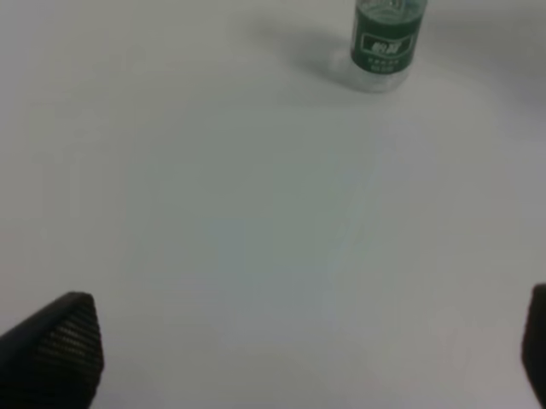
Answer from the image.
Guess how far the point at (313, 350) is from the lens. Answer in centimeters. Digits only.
32.3

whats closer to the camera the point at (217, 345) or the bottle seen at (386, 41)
point at (217, 345)

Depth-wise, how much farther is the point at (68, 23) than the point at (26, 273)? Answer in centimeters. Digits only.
17.5

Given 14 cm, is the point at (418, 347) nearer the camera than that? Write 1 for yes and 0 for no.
0

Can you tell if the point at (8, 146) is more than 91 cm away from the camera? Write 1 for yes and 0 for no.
0

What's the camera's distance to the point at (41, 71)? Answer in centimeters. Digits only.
48.5

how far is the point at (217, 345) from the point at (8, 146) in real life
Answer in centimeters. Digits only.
25.1

